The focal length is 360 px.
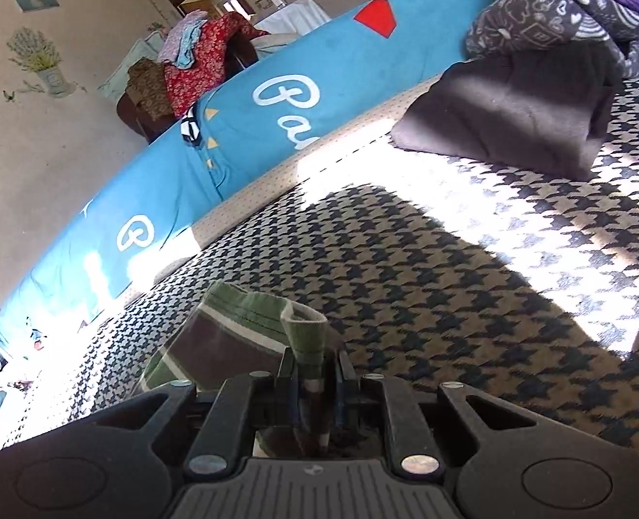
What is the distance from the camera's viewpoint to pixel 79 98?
1254 mm

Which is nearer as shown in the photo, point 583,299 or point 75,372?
point 583,299

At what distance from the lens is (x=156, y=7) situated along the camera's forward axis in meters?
2.16

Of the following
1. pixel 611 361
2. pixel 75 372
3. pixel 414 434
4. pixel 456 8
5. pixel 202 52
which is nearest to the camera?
pixel 414 434

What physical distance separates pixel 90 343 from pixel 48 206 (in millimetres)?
792

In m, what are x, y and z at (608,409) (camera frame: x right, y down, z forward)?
(0.125, 0.063, 0.109)

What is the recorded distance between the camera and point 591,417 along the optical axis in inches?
4.41

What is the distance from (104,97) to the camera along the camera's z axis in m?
1.39

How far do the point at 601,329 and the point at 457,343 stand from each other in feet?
0.27

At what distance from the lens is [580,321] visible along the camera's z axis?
0.15 meters

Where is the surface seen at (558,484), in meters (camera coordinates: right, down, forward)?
(0.041, 0.038, 0.043)

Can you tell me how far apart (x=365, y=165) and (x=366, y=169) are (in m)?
0.01

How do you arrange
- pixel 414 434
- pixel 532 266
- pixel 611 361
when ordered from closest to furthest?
1. pixel 414 434
2. pixel 611 361
3. pixel 532 266

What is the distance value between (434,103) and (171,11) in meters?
3.08

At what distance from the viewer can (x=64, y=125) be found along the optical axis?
1149 mm

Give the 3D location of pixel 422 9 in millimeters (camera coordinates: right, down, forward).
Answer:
(147, -354, 410)

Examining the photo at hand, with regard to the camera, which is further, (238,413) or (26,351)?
(26,351)

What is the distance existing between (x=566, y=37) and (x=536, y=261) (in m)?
0.23

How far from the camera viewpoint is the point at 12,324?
0.61 m

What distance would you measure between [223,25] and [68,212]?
0.87m

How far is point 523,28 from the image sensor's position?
264 millimetres

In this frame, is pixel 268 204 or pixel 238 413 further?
pixel 268 204

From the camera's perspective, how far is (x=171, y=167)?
0.50m
